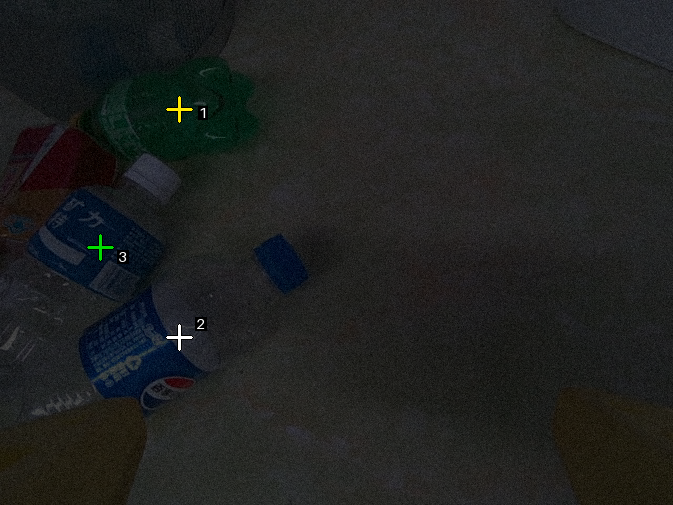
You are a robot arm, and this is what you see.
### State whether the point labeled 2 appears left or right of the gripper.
left

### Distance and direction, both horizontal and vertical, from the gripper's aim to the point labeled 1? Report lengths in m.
0.11 m to the left / 0.05 m up

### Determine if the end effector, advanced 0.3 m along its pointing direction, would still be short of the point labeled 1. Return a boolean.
false

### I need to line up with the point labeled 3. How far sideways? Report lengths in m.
0.14 m to the left

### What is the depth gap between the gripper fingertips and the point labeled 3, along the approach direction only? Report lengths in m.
0.14 m

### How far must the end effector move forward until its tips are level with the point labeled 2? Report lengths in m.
0.09 m

